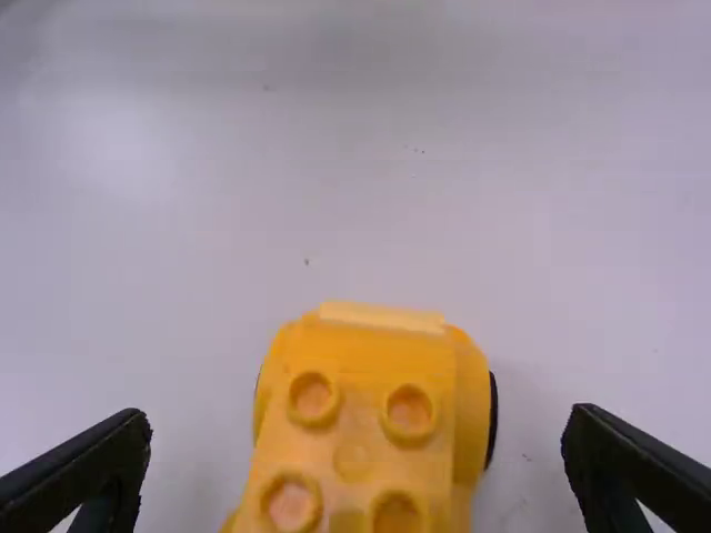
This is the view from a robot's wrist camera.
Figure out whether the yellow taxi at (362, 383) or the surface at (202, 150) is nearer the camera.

yellow taxi at (362, 383)

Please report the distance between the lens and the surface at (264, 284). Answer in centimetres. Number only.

16

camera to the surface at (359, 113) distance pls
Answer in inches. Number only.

9

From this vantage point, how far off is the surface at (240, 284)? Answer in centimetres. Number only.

16

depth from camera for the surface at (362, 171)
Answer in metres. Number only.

0.19

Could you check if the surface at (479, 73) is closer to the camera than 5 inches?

no

